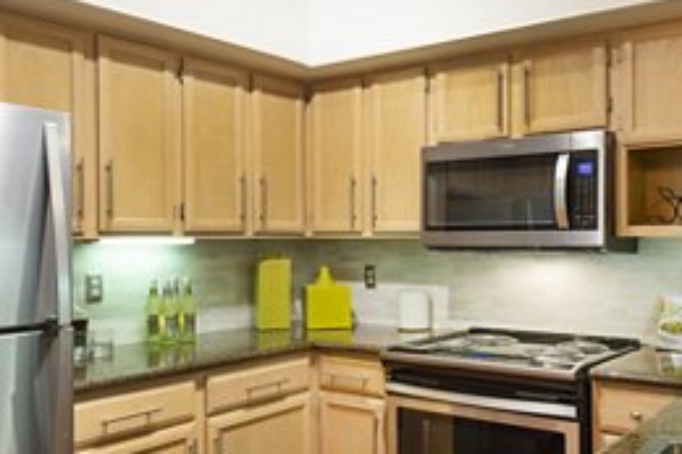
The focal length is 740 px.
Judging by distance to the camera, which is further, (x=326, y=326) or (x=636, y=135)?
(x=326, y=326)

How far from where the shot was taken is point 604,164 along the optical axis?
8.12ft

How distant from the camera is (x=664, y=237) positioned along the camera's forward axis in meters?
2.58

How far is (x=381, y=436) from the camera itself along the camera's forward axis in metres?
2.81

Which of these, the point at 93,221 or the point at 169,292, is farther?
the point at 169,292

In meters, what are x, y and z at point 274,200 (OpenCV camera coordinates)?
(-0.29, -0.11, 3.21)

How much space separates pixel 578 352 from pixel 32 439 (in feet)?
5.84

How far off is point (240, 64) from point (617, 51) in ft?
4.86

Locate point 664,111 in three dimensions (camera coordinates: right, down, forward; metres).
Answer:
(1.11, -0.39, 2.49)

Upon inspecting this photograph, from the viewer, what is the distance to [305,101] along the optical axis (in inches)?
135

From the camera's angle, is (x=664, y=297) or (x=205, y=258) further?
(x=205, y=258)

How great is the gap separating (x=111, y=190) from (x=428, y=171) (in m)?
1.19

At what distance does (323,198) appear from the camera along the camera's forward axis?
331cm

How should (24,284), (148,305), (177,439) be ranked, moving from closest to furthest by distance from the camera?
(24,284), (177,439), (148,305)

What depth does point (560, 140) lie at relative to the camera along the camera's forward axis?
8.38 feet

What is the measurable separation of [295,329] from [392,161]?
37.0 inches

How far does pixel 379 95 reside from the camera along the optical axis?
3192mm

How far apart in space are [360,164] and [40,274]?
63.7 inches

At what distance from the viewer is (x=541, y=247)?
258 centimetres

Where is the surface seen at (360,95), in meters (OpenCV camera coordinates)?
(0.09, -0.57, 3.24)

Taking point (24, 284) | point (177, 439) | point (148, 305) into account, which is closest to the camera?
point (24, 284)

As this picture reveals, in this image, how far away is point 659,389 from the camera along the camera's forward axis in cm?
213

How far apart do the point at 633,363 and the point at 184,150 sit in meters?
1.79
